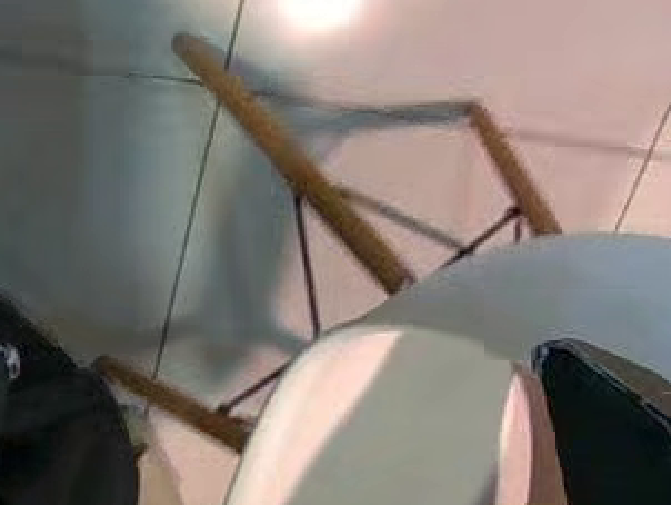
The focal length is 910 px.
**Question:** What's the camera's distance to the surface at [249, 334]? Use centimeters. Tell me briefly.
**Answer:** Estimated at 94.3 centimeters.

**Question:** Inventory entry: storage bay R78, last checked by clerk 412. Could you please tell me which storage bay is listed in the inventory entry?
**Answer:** The storage bay listed is R78.

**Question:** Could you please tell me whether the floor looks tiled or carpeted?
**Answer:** The floor looks tiled.

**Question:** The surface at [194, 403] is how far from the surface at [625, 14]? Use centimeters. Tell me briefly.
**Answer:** Just about 54.5 centimeters.

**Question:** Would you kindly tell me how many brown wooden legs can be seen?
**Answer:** Three brown wooden legs can be seen.

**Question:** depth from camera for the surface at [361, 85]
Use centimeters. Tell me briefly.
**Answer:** Estimated at 83.9 centimeters.

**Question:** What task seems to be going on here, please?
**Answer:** Possibly moving a chair

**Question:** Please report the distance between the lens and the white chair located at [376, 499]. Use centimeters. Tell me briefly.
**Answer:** Roughly 9.6 centimeters.

